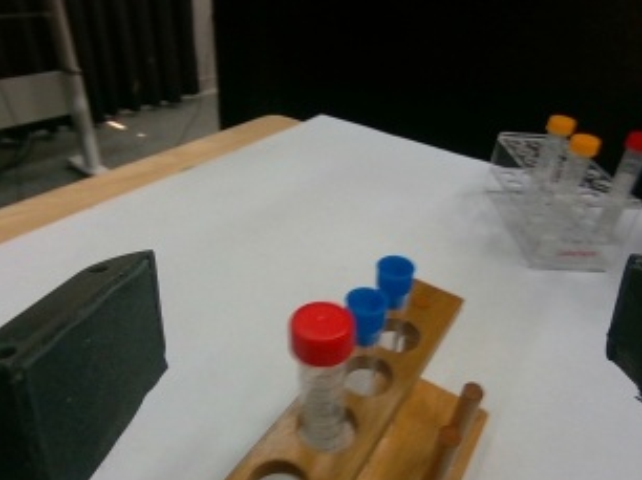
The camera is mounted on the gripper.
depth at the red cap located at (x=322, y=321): 14.6 centimetres
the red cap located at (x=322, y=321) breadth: 2.0 centimetres
